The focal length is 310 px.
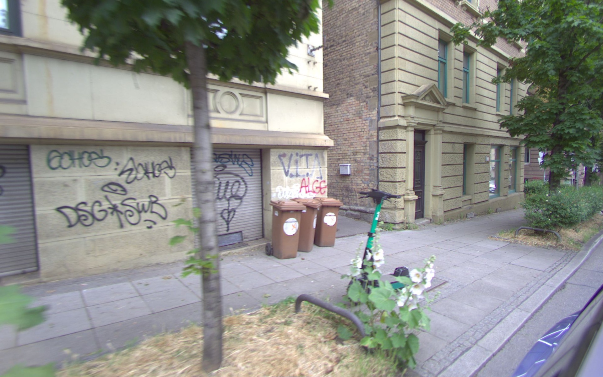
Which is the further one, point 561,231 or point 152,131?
point 561,231

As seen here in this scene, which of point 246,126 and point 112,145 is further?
point 246,126

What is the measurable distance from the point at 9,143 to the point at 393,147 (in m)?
7.76

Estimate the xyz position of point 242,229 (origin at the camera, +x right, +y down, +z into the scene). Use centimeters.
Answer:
(-101, 80, 576)

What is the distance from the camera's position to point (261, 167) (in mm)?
5981

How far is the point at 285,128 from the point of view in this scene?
19.7 ft

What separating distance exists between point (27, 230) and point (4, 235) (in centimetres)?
20

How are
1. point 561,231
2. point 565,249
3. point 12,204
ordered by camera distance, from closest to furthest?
point 12,204, point 565,249, point 561,231

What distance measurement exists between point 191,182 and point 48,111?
80.1 inches

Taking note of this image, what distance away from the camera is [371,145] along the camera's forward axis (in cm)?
918

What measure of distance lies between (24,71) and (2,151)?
0.93 metres

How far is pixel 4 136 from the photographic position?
3.38 metres

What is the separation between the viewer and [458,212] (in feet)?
36.0

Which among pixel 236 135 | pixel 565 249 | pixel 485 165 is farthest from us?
pixel 485 165

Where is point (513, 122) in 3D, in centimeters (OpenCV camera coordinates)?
(582, -161, 841)

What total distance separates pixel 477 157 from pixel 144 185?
11915 mm

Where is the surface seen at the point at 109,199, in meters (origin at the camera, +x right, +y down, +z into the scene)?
(-2.47, 0.18, 4.09)

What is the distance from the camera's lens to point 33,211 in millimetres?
3764

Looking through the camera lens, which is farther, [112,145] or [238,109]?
[238,109]

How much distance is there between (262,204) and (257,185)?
370 mm

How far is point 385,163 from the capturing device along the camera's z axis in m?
8.77

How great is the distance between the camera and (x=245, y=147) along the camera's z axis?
18.9ft

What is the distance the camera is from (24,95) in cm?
358
